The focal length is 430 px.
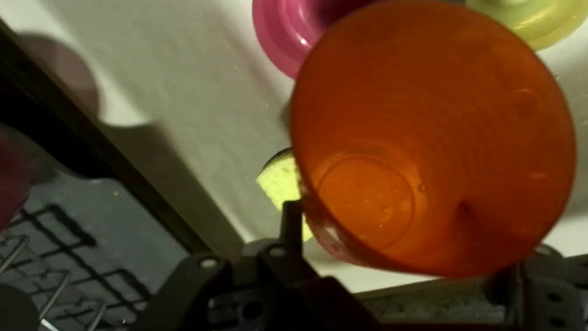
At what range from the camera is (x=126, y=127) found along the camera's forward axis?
288 millimetres

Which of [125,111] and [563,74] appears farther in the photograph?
[563,74]

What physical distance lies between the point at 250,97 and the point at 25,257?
217mm

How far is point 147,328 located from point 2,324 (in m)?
0.166

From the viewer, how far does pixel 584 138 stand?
1.272ft

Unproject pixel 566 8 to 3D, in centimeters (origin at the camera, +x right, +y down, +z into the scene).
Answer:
(18.2, -10.5, 28.8)

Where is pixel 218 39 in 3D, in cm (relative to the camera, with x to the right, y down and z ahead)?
(-6.4, -10.8, 37.2)

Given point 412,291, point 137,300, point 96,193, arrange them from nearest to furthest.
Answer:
point 96,193
point 412,291
point 137,300

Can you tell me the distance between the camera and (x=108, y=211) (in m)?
0.258

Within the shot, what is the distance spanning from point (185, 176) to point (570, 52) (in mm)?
329

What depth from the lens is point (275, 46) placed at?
0.386 meters

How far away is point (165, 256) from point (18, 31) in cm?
16.0

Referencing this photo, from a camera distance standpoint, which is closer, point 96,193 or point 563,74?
point 96,193

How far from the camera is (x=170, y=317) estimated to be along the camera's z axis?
94mm

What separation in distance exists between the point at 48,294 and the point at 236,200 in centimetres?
17.3

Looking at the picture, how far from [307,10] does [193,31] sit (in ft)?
0.343

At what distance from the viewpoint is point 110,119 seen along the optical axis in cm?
28.7

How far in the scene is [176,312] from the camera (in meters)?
0.096

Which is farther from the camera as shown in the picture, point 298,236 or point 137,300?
point 137,300

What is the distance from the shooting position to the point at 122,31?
0.975 feet

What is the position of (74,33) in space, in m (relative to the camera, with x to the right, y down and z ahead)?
(-0.135, -0.081, 0.270)

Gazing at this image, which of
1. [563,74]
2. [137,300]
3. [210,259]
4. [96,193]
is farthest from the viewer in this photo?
[563,74]

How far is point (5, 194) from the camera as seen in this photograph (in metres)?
0.195
